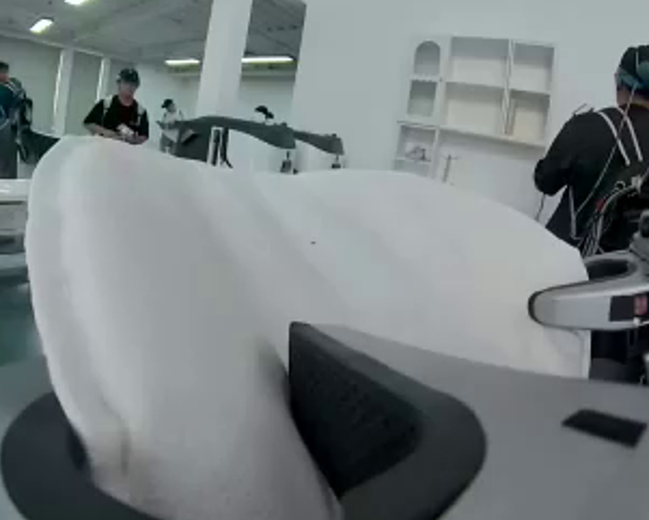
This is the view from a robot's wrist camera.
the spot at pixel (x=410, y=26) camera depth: 212cm.
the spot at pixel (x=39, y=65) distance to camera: 363cm.
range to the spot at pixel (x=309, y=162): 219cm.
